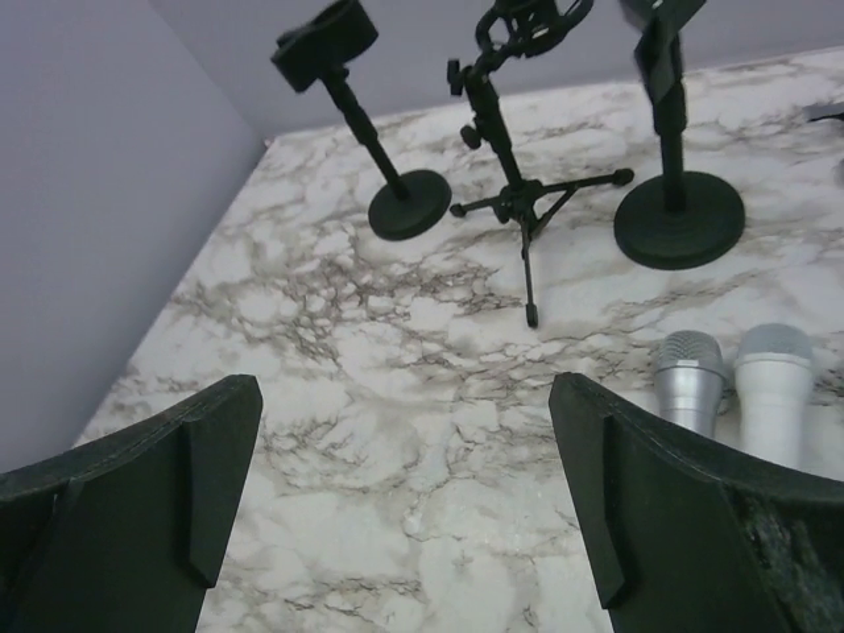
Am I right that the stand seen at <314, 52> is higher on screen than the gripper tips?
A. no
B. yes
B.
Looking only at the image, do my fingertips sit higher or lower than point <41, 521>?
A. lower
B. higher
B.
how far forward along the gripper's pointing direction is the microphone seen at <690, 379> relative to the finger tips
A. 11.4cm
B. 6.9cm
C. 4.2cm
A.
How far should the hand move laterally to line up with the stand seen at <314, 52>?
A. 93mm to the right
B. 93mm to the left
B.
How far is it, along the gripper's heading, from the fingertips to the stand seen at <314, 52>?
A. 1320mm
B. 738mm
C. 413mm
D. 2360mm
C.
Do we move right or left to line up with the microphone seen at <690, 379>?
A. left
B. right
B.
